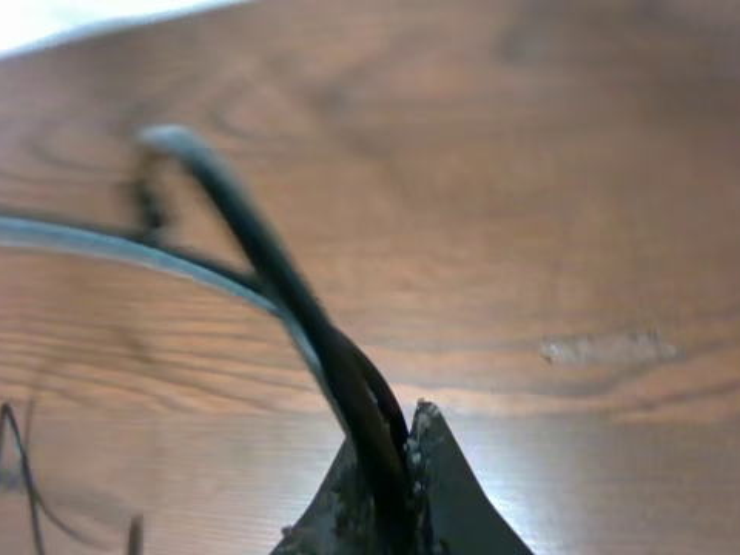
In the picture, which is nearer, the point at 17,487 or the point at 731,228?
the point at 731,228

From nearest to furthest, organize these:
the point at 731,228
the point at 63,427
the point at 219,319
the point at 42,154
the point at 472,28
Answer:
the point at 731,228 → the point at 472,28 → the point at 219,319 → the point at 63,427 → the point at 42,154

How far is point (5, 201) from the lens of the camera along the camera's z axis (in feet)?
1.624

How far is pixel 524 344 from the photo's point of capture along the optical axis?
0.336m

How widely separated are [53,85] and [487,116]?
1.374 ft

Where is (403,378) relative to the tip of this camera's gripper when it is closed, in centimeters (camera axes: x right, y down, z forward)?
(2.1, 3.8, 26.5)

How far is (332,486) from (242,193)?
1.231 feet

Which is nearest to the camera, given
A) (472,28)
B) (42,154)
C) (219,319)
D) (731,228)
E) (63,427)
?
(731,228)

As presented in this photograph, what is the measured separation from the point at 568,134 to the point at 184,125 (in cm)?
31.5

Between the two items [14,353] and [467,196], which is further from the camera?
[14,353]

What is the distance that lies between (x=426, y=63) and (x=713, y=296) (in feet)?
0.834

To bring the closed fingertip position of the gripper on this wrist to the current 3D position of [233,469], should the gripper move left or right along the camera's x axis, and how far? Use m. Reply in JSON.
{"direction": "left", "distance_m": 0.109}

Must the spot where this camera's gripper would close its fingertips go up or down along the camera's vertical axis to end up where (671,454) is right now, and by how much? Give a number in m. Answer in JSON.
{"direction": "down", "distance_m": 0.075}

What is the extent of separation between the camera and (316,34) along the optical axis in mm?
405

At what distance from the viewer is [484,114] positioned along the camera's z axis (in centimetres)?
35.8

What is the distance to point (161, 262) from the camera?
432 millimetres

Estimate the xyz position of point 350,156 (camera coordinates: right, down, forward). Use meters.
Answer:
(-0.015, -0.094, 0.387)

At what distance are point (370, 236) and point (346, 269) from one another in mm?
31

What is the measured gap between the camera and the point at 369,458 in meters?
0.075

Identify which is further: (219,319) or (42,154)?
(42,154)

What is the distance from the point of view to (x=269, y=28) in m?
0.420

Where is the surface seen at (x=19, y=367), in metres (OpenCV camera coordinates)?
(-0.325, 0.084, 0.471)

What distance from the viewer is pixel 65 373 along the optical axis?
454 millimetres

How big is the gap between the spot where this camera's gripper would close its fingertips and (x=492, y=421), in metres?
0.265

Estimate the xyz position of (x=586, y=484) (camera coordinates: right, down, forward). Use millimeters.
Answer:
(140, 134, 317)

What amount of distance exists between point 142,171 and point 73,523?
312 millimetres

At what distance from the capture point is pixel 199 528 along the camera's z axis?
40.0 cm
